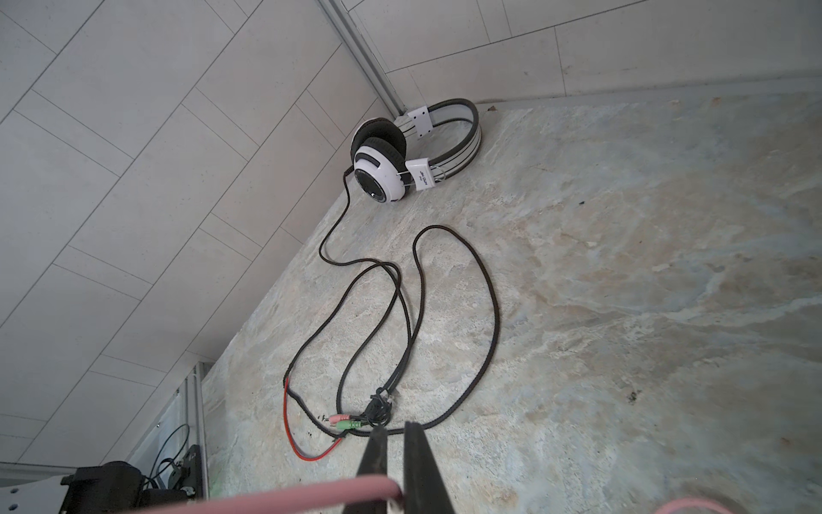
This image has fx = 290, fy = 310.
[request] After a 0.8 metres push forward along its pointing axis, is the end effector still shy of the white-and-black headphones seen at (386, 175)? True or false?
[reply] False.
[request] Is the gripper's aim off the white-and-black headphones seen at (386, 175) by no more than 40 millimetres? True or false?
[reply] True.
